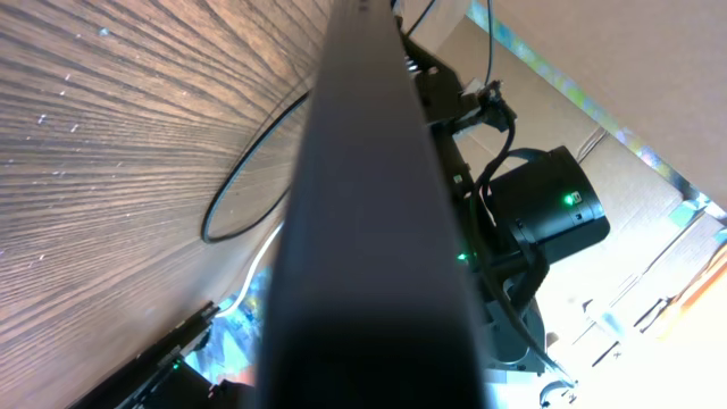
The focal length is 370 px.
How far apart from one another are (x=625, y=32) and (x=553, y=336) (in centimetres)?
75.4

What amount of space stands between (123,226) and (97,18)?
12.4cm

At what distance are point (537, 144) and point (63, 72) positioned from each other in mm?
987

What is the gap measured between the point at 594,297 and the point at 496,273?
2.907 ft

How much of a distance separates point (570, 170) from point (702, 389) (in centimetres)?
114.4

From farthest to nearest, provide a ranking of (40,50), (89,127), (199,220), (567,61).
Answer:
(567,61) → (199,220) → (89,127) → (40,50)

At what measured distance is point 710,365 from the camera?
3.118ft

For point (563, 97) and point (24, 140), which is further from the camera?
point (563, 97)

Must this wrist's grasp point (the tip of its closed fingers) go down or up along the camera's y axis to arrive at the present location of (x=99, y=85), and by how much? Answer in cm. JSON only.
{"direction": "up", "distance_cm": 7.4}

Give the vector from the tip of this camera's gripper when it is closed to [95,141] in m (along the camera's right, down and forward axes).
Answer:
(-0.100, -0.058, 0.042)

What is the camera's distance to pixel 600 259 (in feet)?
3.12

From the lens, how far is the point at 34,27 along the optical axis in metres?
0.09

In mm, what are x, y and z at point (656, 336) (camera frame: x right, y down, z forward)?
(764, 344, 957)

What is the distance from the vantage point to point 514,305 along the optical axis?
0.867ft

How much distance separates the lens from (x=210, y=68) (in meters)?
0.17

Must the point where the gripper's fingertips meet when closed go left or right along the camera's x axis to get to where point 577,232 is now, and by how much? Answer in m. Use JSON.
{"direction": "right", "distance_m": 0.149}

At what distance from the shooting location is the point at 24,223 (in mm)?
134

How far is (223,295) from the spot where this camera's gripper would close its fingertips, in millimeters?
598

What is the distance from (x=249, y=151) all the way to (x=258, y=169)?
53 mm

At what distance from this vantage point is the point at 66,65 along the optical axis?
0.11 m

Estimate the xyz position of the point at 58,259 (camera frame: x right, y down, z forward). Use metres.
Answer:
(-0.140, 0.025, 0.167)

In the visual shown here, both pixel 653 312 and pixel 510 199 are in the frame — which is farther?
pixel 653 312

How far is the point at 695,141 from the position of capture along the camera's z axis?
0.71 metres

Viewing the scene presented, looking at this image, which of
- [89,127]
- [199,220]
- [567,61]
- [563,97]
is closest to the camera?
[89,127]

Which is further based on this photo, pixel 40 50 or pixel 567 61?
pixel 567 61

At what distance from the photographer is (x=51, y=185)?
0.13 metres

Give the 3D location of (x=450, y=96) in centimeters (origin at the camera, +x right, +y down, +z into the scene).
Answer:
(6.4, -8.2, 27.6)
